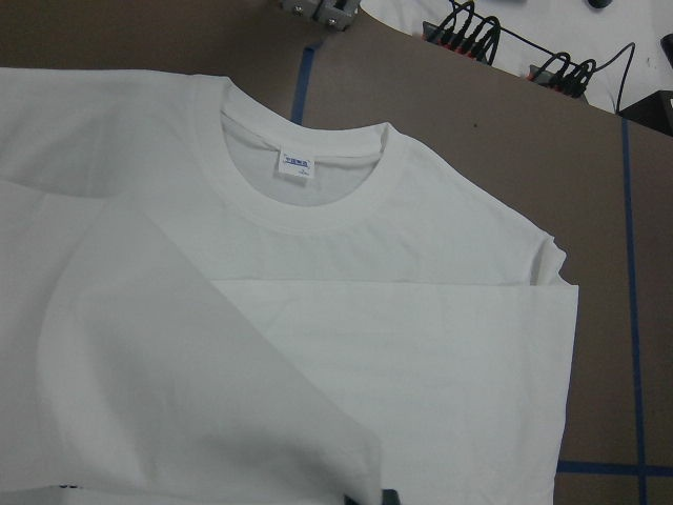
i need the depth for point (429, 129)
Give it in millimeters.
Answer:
476
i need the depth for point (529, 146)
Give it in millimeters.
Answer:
522
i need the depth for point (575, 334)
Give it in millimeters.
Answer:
487
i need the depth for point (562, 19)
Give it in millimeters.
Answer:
749
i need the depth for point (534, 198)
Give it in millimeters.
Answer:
508
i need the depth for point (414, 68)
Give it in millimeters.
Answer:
486
